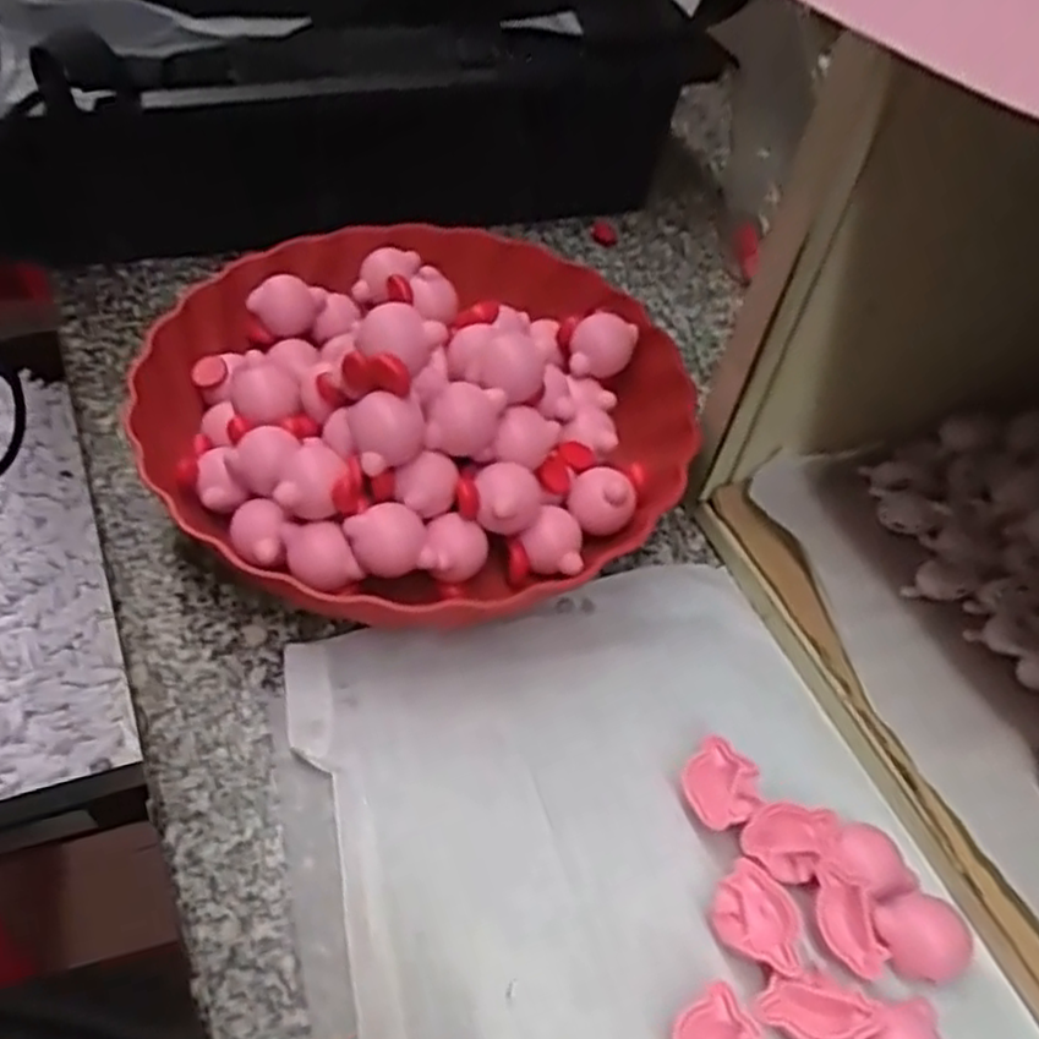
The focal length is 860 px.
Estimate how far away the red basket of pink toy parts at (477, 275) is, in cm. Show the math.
Edge pixels: (128, 424), (698, 424)
Physical size ≈ 24.9 cm
Apparent size = 698 − 128 = 570 px
Distance from the camera = focal length × physical size ÷ apparent size = 860 × 24.9 ÷ 570 = 37.6 cm
